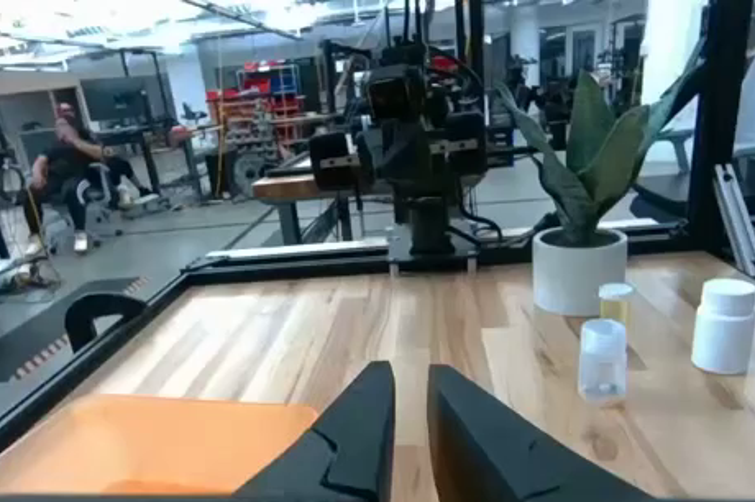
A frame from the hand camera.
Should I advise someone starting from the small whitish pill bottle at (604, 345) to search to the right in the image for the white cap at (729, 294)? Yes.
If this photo is mirrored horizontally, which side of the white cap at (729, 294) will the small whitish pill bottle at (604, 345) be on, right or left? Right.
